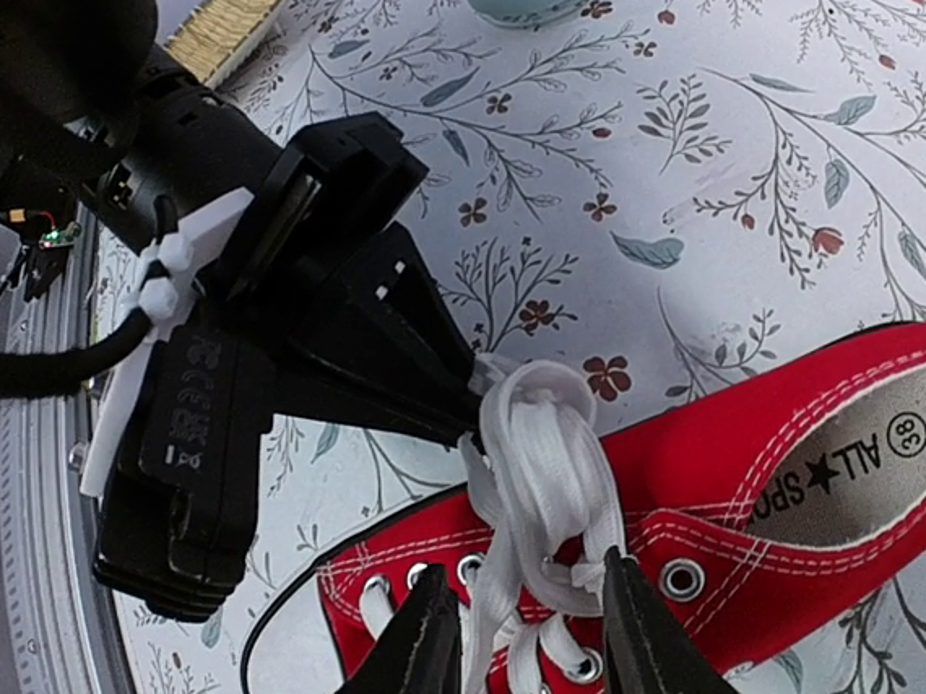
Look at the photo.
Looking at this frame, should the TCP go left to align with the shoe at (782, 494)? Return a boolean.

False

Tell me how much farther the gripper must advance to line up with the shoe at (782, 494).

0.036m.

